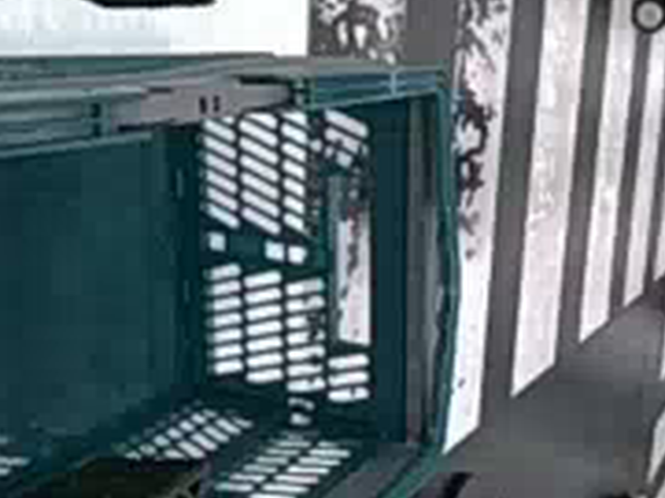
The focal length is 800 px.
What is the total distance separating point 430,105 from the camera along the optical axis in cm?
37.0

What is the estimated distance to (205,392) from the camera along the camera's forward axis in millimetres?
479

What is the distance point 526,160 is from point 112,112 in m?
2.868

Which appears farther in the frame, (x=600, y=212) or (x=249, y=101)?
(x=600, y=212)

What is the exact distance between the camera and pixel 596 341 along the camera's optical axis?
4.289 metres

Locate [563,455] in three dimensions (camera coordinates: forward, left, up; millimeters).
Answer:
(4022, -1189, -1078)

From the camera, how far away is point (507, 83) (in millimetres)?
2715

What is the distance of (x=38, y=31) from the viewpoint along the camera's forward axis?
365mm

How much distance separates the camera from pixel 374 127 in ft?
1.244

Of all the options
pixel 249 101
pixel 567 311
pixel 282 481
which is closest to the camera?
pixel 249 101

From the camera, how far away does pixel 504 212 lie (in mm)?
2840

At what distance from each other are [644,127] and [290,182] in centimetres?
457.5

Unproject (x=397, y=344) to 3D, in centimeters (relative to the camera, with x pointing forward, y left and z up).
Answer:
(40.2, -3.3, -4.8)

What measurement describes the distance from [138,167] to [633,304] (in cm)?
502.0

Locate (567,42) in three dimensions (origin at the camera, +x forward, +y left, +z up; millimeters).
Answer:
(3175, -961, 857)

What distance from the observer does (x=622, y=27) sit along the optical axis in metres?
3.827

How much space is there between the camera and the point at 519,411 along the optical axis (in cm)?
333.5

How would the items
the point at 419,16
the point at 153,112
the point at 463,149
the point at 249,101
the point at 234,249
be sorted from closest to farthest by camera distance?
the point at 153,112 < the point at 249,101 < the point at 234,249 < the point at 419,16 < the point at 463,149

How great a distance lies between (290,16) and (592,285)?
12.448ft

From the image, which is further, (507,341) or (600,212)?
(600,212)

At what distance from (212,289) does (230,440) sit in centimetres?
8.3

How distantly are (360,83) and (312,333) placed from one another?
0.175 m

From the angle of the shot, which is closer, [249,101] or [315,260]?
[249,101]
